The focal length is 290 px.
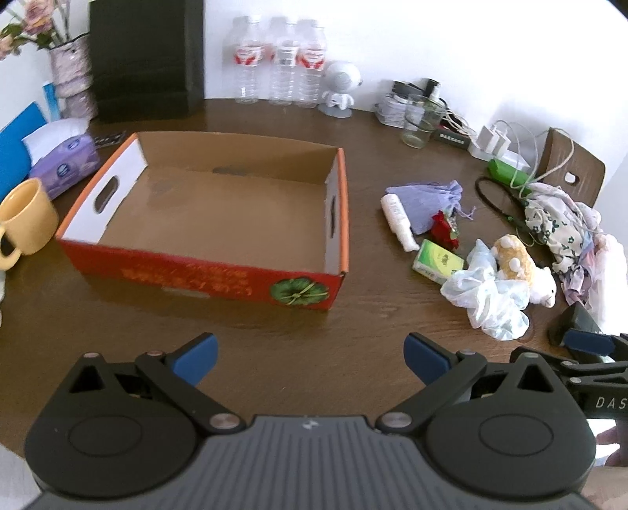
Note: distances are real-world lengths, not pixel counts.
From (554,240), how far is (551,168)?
33.1cm

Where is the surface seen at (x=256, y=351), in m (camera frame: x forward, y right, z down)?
(0.285, -0.056, 0.088)

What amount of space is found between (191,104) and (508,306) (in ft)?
2.29

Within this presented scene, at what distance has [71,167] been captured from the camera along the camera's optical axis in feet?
1.16

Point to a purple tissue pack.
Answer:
(65, 161)

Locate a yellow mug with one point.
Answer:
[28, 222]

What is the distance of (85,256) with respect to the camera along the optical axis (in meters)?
0.26

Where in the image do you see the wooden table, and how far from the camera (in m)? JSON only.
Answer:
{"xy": [275, 326], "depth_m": 0.305}

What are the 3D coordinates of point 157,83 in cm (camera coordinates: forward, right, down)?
(47.3, -32.6, -38.2)

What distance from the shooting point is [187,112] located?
0.54m

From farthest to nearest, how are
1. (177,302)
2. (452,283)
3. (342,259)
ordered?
1. (452,283)
2. (177,302)
3. (342,259)

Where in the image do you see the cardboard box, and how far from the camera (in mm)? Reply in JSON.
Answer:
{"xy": [220, 220], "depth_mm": 380}

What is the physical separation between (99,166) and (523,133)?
3.728ft

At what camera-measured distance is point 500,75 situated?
563 millimetres

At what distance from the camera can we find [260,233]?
37.7 centimetres

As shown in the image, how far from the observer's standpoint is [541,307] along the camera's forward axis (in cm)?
37.5

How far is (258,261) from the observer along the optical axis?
350 mm

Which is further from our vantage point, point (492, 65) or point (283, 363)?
point (492, 65)

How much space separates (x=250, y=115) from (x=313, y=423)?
655 millimetres

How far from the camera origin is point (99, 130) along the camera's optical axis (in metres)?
0.51

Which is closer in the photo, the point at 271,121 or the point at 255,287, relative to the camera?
the point at 255,287
